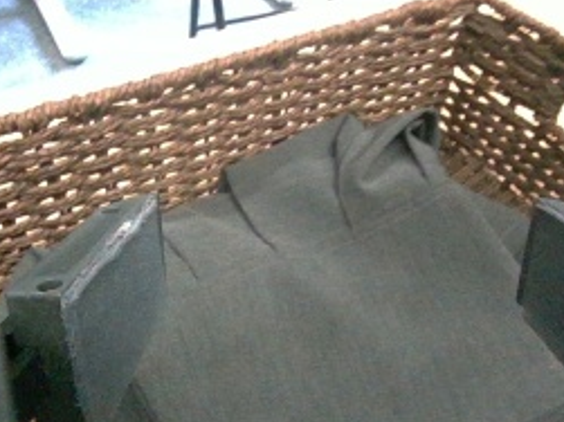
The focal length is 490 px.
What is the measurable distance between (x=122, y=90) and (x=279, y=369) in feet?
0.475

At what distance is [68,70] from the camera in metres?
1.464

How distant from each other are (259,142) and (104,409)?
235 millimetres

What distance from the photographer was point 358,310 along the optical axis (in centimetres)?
23.7

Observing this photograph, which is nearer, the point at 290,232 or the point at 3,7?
the point at 290,232

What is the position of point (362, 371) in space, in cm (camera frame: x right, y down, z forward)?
(3.7, 7.4, 22.2)

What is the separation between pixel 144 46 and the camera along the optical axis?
1.566m

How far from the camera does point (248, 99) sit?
270 millimetres

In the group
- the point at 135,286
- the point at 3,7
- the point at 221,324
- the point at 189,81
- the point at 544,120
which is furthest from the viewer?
the point at 3,7

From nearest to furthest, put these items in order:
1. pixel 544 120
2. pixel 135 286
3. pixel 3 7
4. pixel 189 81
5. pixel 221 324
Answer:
pixel 135 286 → pixel 221 324 → pixel 189 81 → pixel 544 120 → pixel 3 7

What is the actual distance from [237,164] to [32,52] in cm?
150.9

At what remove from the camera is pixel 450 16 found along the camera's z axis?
30.3 cm

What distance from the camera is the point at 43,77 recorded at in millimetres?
1439

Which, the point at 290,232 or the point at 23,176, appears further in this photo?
the point at 290,232

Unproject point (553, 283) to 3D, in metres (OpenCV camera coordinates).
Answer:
(0.051, 0.014, 0.089)

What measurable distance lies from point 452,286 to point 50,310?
0.695 feet

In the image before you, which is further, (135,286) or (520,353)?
(520,353)

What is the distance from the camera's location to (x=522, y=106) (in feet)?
1.007

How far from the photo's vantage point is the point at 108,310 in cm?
7.6

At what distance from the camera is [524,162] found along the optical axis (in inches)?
12.76

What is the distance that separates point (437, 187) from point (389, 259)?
4.8cm

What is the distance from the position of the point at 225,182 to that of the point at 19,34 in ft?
5.321

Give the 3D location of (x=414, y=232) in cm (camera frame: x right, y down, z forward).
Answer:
(7.0, 1.1, 25.5)
